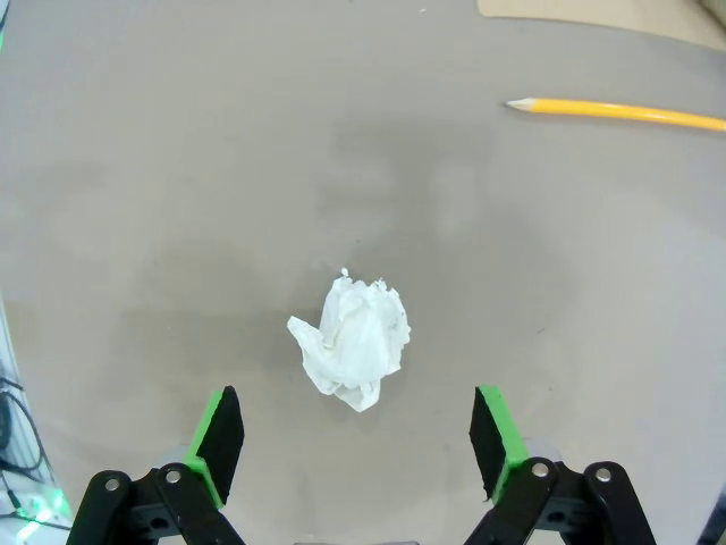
Question: How far away does the ball at column 354, row 341 sit from the point where this was shot? Report lengths in inches.
Answer: I'd estimate 7.1 inches.

Question: Is point column 91, row 199 at less than 6.4 inches from the camera? (yes/no)
Answer: No

Question: Can you see whether point column 610, row 179 or point column 118, row 516 is farther from the camera?
Answer: point column 610, row 179

Question: What's the z-distance of point column 158, row 36 from the camera? Report lengths in inches.
Answer: Roughly 7.4 inches from the viewpoint.

Question: So is point column 247, row 169 further from the camera than 15 inches, would you say? (yes/no)
Answer: No

Question: Let me know whether point column 507, row 184 is farther from the camera than 10 inches. (yes/no)
Answer: No

Question: distance from camera to point column 152, row 56? Report lengths in inches.
Answer: It's 7.5 inches away.

